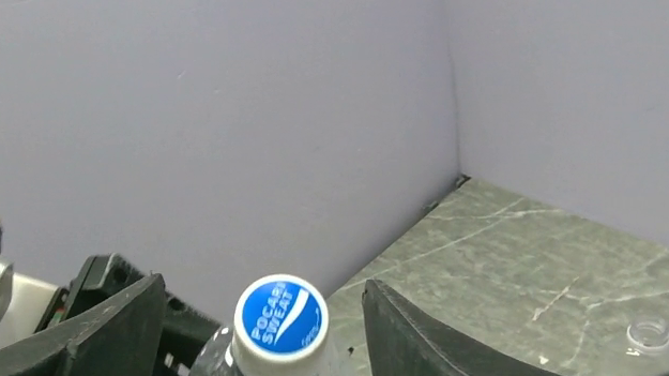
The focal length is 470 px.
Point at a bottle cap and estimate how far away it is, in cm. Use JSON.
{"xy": [282, 306], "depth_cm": 14.6}
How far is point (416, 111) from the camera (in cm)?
82.1
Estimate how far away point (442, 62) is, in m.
0.811
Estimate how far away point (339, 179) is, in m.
0.778
